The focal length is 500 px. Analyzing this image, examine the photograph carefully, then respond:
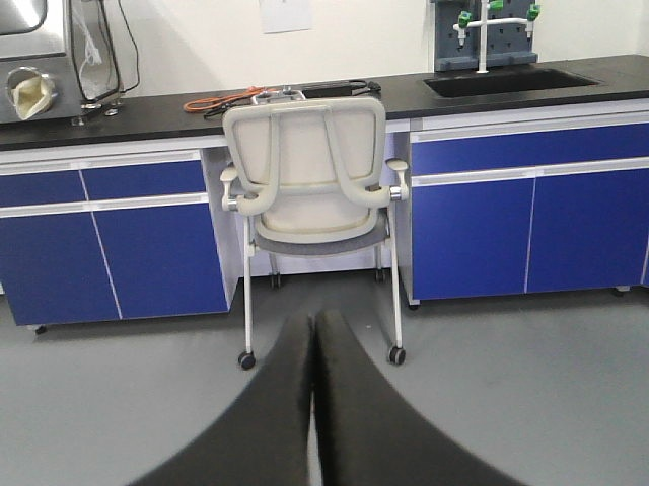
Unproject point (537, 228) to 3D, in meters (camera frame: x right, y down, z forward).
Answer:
(0.725, 0.029, 1.627)

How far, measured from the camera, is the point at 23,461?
1408 millimetres

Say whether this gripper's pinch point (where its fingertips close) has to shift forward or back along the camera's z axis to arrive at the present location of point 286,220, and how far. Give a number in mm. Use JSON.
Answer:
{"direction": "forward", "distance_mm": 1372}

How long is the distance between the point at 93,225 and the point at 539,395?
149.7 centimetres

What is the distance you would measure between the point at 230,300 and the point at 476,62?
4.384 ft

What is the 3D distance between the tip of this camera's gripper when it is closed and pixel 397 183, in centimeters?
142.5

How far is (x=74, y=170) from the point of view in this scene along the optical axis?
159.9cm

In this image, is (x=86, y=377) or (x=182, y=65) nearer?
(x=86, y=377)

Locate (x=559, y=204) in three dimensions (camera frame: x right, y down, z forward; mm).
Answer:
(775, -48, 1591)

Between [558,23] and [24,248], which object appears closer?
[24,248]

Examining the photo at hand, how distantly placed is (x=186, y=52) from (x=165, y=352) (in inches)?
46.71

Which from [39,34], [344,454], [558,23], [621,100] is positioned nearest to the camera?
[344,454]

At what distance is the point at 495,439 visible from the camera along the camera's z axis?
4.432 ft

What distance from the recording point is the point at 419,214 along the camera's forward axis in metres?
1.61

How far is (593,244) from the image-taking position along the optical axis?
165.0 cm

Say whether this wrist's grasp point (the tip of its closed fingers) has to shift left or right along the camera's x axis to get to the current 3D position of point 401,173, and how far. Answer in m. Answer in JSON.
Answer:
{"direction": "right", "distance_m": 0.261}

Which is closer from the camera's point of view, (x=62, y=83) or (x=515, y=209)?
(x=515, y=209)

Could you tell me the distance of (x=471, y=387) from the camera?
1531mm

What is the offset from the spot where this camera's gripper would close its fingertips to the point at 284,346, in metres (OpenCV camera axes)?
(-0.006, -0.007, -0.029)

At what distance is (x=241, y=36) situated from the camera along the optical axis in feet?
6.58

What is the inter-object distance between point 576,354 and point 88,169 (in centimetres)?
166.8

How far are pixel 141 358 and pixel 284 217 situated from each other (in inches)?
31.08

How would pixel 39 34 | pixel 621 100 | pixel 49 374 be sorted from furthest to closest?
1. pixel 49 374
2. pixel 39 34
3. pixel 621 100

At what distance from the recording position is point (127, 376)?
1717mm

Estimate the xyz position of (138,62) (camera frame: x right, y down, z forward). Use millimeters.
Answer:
(-715, -644, 2065)

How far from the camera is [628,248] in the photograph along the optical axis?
165.5 cm

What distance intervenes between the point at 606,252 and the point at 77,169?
173.2 cm
